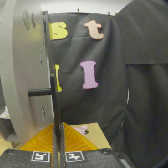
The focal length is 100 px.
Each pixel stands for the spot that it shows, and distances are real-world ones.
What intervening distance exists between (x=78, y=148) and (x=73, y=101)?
347mm

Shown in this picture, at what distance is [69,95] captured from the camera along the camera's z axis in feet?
1.343

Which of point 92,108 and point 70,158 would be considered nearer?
point 70,158

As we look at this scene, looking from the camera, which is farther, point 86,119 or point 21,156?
point 86,119

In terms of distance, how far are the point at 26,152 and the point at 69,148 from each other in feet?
0.122

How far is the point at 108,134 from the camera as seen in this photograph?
467 mm

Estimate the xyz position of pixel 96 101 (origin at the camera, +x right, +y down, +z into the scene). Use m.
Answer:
(0.056, 0.083, 0.434)

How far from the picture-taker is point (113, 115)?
0.453 m

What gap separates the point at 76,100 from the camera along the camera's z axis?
0.419 m

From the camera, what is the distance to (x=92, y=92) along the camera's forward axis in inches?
16.75

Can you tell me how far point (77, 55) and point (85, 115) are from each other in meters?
0.288

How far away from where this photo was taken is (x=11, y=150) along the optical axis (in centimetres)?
4.7

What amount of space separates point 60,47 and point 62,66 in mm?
87

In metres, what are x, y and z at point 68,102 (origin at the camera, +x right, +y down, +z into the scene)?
(-0.063, 0.086, 0.412)

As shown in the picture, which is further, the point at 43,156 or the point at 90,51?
the point at 90,51

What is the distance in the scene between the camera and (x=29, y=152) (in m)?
0.051

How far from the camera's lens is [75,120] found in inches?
16.99

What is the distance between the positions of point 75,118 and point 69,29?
437 mm

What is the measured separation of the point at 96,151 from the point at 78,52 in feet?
1.271

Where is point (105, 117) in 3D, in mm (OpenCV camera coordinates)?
(105, 176, 450)

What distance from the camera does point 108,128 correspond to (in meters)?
0.462
